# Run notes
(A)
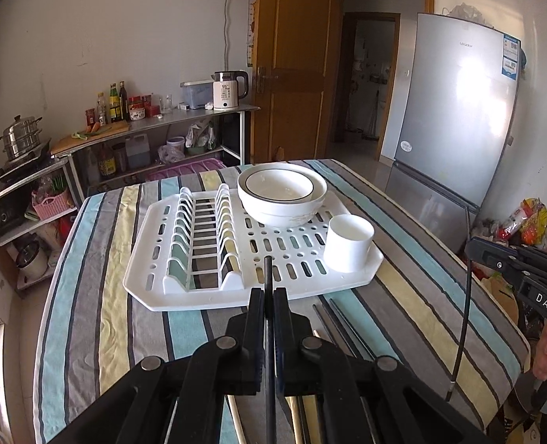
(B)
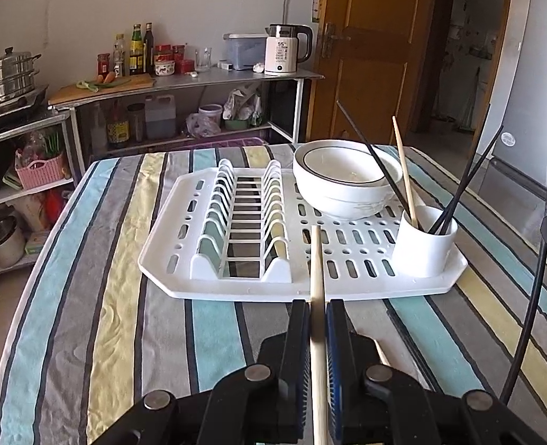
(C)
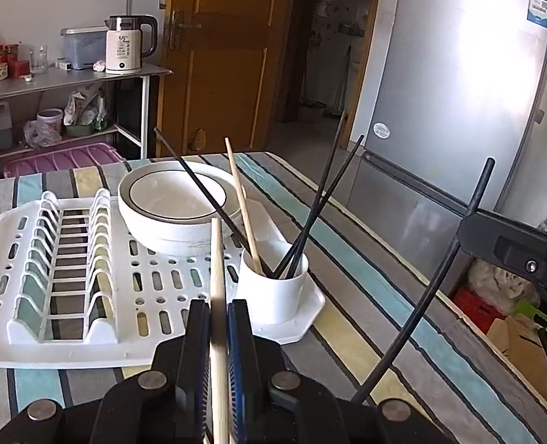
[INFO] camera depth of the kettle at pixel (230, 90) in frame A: 47.5 in
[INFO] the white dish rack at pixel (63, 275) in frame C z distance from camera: 13.9 in
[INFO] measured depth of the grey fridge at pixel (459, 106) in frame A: 26.7 in
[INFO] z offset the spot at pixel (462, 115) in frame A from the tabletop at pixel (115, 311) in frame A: 16.3 in
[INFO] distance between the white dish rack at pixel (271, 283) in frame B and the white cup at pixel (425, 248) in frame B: 6.7 in
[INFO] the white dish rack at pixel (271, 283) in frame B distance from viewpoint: 13.3 in
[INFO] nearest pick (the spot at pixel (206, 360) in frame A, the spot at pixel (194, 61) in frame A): the spot at pixel (206, 360) in frame A
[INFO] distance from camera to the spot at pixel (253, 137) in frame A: 62.3 in
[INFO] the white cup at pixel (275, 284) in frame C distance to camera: 13.0 in
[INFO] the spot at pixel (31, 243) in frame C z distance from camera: 14.5 in
